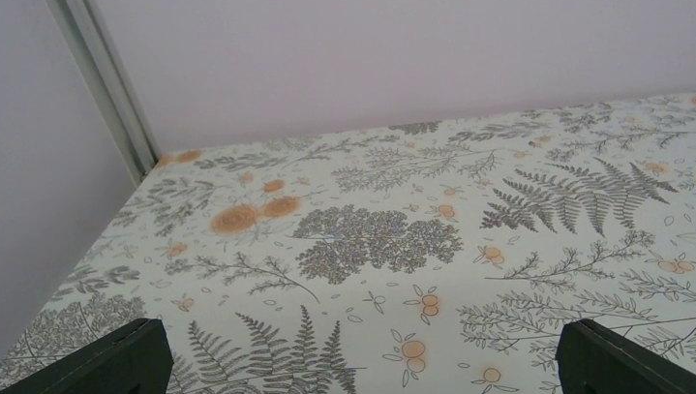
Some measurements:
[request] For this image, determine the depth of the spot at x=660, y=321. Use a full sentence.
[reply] The camera is separated from the spot at x=660, y=321 by 8.8 inches.
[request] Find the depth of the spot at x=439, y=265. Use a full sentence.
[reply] The distance between the lens and the spot at x=439, y=265 is 11.2 inches.
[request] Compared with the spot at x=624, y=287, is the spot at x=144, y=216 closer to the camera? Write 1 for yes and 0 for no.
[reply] 0
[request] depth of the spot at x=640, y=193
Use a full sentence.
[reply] The distance between the lens and the spot at x=640, y=193 is 12.5 inches.
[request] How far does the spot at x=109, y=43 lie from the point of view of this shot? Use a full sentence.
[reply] The distance from the camera to the spot at x=109, y=43 is 17.4 inches.
